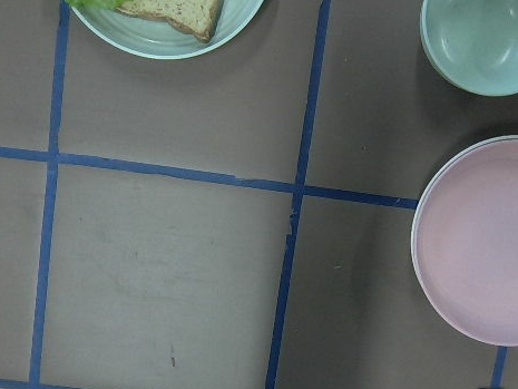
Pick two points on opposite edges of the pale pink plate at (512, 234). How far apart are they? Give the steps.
True span ≈ 20.9 cm
Opposite edges: (511, 136), (511, 344)
Span in the image = 344 − 136 = 208 px
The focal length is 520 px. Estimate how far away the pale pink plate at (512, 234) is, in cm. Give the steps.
Depth = focal length × true span ÷ span in the image = 520 × 20.9 ÷ 208 = 52.2 cm
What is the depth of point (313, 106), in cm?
51.2
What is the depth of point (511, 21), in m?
0.50
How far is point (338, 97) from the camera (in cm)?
51.1
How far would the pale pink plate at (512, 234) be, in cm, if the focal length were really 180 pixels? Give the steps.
Depth = focal length × true span ÷ span in the image = 180 × 20.9 ÷ 208 = 18.1 cm
